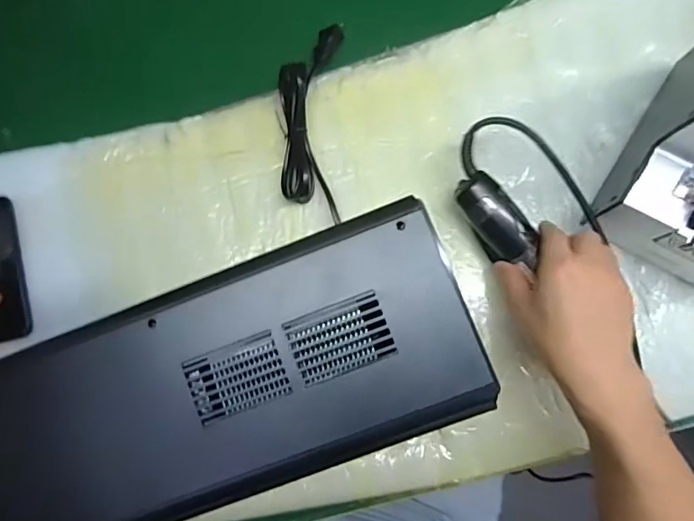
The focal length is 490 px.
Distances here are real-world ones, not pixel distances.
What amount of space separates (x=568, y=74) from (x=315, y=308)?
0.394m

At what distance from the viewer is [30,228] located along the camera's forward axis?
0.497 m

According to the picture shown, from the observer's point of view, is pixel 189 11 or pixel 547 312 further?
pixel 189 11

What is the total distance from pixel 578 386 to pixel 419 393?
0.530 feet

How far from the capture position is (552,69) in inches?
20.90

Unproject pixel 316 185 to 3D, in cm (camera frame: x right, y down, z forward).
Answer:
(-3.4, -7.3, 50.6)

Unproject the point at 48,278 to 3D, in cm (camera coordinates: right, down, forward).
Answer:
(-31.8, 2.0, 48.8)

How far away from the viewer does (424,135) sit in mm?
516

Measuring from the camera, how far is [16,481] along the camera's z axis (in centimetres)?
29.0

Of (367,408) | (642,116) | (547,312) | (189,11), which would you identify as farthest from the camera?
(189,11)

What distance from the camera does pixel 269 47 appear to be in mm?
740

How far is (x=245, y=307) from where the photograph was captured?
291mm

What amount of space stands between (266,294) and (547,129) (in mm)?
365

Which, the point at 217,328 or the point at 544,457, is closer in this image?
the point at 217,328

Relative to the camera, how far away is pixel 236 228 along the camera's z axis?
0.503 m

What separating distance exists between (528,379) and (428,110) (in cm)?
27.8

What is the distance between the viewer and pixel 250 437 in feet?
0.921

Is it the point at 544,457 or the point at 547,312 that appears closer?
the point at 547,312

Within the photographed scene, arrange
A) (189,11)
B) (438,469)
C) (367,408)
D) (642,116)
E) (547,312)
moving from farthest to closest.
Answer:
(189,11) → (642,116) → (438,469) → (547,312) → (367,408)

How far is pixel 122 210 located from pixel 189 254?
0.089 meters

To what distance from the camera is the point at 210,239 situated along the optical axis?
49.8 cm

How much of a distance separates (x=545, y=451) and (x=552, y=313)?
157mm

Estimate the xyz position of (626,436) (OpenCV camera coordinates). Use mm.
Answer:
(197, 129, 368)
